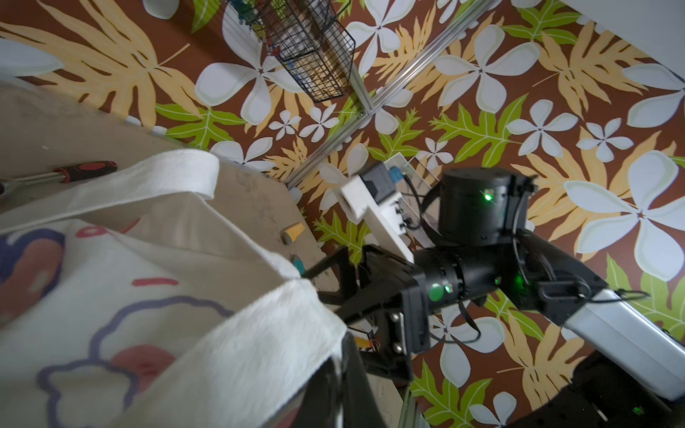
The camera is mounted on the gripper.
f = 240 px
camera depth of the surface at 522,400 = 59.1 cm
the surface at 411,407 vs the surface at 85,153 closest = The surface at 85,153
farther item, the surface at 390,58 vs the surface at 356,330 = The surface at 390,58
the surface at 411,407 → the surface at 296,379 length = 76.3 cm
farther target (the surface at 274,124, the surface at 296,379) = The surface at 274,124
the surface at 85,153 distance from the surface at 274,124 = 40.8 cm
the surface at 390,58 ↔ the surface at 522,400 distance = 92.2 cm
